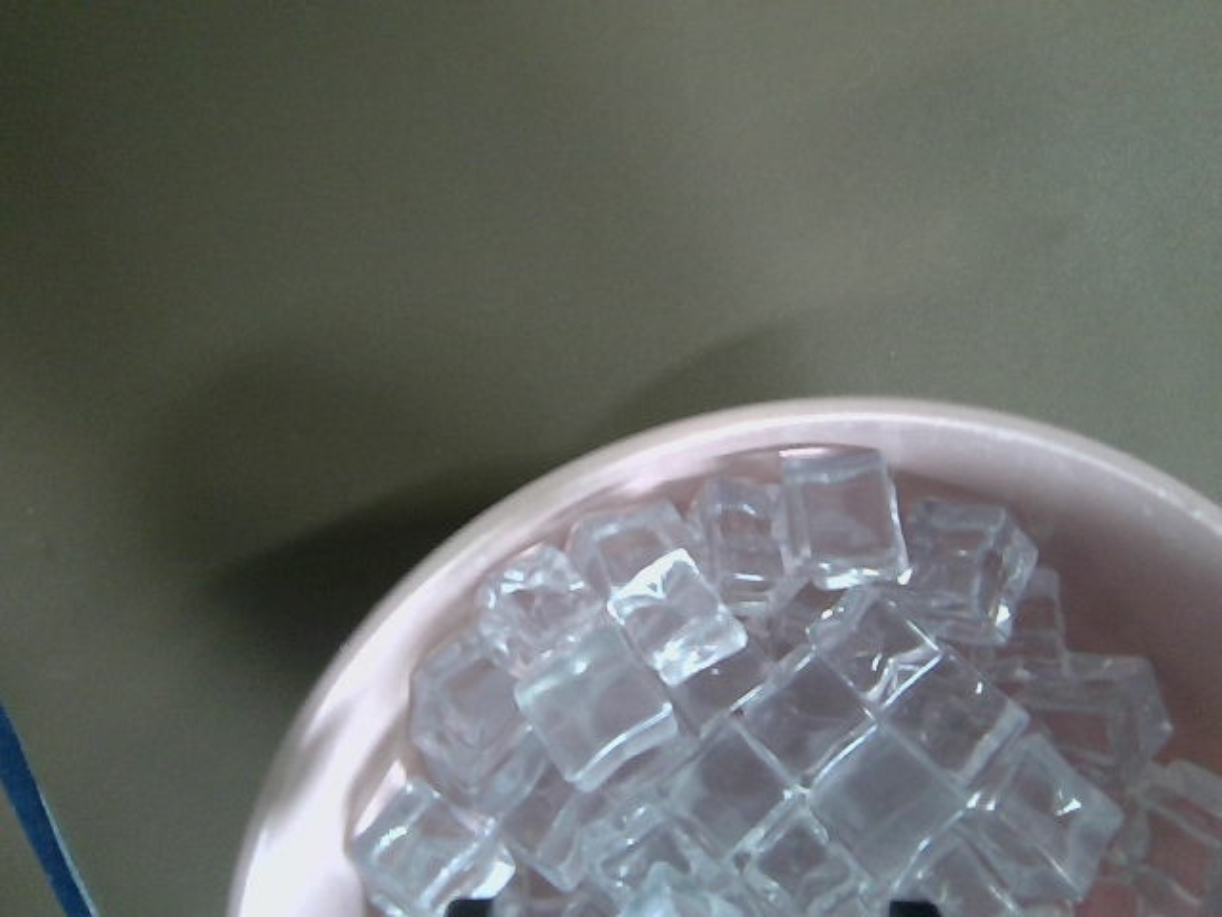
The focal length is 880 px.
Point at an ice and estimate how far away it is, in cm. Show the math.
Position in the image: (846, 539)
Opposite edges: (788, 522), (896, 509)
Size in the image = √((896 − 788)² + (522 − 509)²) = 109 px
True size ≈ 2.2 cm
Distance = focal length × true size / size in the image = 880 × 2.2 / 109 = 17.8 cm
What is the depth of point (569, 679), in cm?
17.5
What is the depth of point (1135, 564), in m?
0.165
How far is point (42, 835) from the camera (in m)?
0.243
